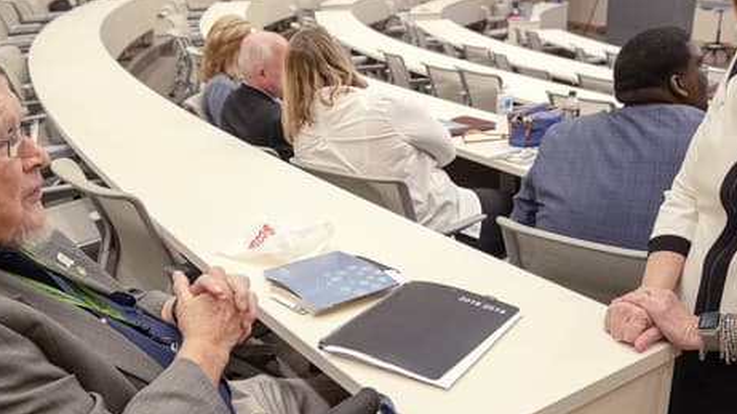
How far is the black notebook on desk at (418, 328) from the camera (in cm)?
128.8
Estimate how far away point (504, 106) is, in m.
3.830
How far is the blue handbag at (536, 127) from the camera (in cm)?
301.4
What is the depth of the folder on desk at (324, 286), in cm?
147.4
